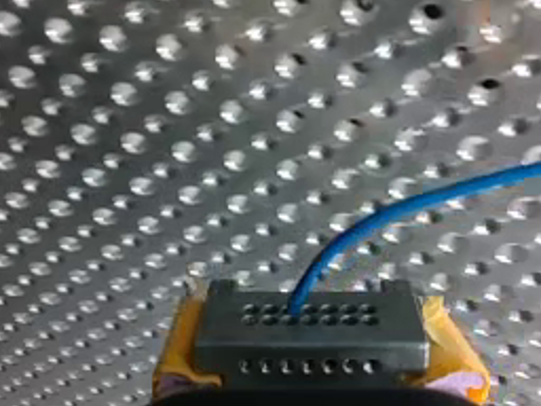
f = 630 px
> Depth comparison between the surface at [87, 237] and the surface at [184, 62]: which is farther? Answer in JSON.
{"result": "surface at [87, 237]"}
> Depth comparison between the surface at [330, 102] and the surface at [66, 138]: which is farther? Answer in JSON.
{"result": "surface at [66, 138]"}
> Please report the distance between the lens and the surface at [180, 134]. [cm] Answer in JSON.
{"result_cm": 23.1}
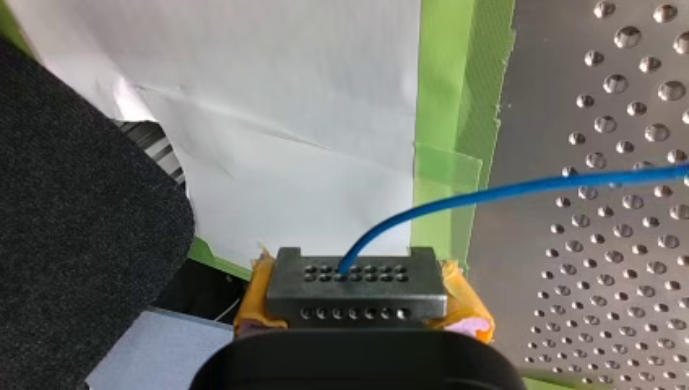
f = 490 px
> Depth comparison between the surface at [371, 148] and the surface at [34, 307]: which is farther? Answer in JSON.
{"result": "surface at [34, 307]"}
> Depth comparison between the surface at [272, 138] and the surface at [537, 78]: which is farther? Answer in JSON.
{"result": "surface at [272, 138]"}
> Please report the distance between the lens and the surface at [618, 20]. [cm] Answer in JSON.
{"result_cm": 18.6}
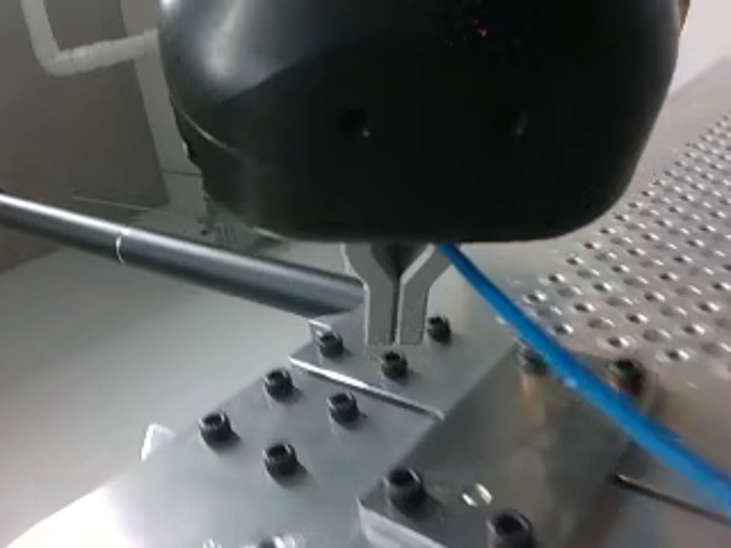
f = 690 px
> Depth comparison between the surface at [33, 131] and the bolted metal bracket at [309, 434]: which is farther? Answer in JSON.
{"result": "surface at [33, 131]"}
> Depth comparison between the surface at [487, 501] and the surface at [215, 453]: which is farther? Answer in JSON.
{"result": "surface at [215, 453]"}
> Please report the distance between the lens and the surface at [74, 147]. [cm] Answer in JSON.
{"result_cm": 241.9}
